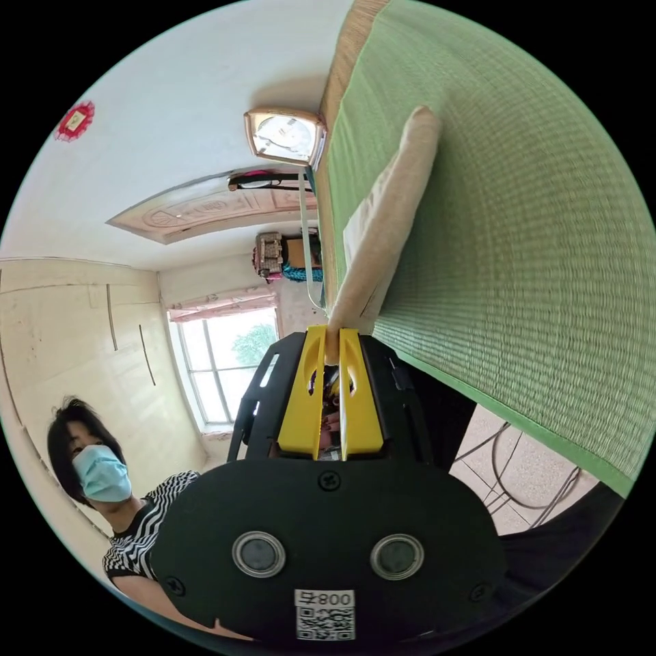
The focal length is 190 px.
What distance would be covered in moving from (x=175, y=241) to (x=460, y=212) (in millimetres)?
2944

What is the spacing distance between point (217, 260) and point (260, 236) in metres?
1.315

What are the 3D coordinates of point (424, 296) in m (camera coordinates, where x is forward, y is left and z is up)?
(0.258, -0.136, 0.053)

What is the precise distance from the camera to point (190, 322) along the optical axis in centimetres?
334.1

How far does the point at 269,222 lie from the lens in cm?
206.5

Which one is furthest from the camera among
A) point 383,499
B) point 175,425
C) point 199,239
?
point 175,425

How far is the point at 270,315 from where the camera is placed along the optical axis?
3524mm

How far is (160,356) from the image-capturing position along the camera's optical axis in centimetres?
287.2

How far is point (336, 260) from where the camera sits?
783 mm

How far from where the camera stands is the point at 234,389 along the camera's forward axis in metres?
3.753

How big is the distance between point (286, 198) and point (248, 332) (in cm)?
259.5

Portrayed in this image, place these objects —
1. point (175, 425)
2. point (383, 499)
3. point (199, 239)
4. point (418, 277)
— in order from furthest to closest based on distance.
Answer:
point (175, 425) → point (199, 239) → point (418, 277) → point (383, 499)

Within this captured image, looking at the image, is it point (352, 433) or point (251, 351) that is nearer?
point (352, 433)

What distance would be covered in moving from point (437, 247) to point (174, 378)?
15.489 feet

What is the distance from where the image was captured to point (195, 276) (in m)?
3.022

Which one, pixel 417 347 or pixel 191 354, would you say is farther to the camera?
pixel 191 354

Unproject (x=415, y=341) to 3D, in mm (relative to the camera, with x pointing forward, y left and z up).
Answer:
(293, -135, -14)

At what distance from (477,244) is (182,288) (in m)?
4.236

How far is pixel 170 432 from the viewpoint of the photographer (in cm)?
265.6

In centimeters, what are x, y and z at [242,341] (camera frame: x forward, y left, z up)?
(356.8, 175.3, -16.7)

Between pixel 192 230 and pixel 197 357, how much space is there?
2.657 meters

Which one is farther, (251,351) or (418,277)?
(251,351)

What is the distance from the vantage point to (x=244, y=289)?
3216mm
